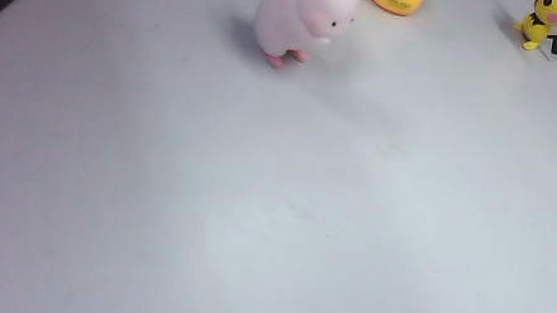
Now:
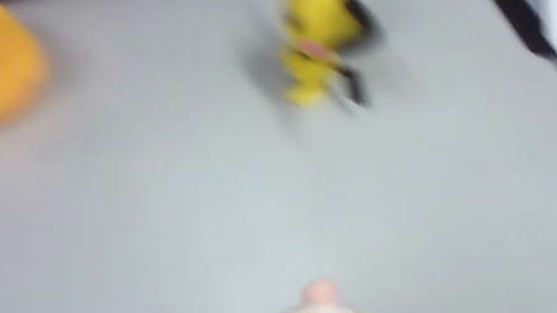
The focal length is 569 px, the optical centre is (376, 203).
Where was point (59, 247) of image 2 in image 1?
[443, 71]
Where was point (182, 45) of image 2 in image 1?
[467, 6]
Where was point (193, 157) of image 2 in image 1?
[485, 55]
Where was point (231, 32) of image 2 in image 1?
[487, 6]
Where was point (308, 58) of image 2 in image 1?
[542, 24]
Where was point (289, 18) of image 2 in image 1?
out of view
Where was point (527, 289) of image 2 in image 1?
out of view
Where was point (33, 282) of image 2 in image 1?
[438, 80]
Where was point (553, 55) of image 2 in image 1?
out of view
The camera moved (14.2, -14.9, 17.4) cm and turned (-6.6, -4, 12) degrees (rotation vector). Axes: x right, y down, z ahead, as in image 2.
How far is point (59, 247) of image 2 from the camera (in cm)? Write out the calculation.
Same point in image 1: (443, 71)
Lens distortion: small
With the camera's turn undone = (443, 71) rotated by (6.6, 4, -12) degrees = (449, -17)
Parallax in x = 449 - 59 = 390 px
Pixels from centre = 449 - 376 = 73 px
Depth = (focal length * move right - pixels from centre * move ahead) / parallax = (569 * 14.2 - 73 * 17.4) / 390 = (8079.8 - 1270.2) / 390 = 6809.6 / 390 = 17.5 cm
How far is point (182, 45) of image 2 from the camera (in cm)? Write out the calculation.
Same point in image 1: (467, 6)
Lens distortion: small
With the camera's turn undone = (467, 6) rotated by (6.6, 4, -12) degrees = (461, -93)
Parallax in x = 461 - 182 = 279 px
Pixels from centre = 461 - 376 = 85 px
Depth = (focal length * move right - pixels from centre * move ahead) / parallax = (569 * 14.2 - 85 * 17.4) / 279 = (8079.8 - 1479) / 279 = 6600.8 / 279 = 23.7 cm
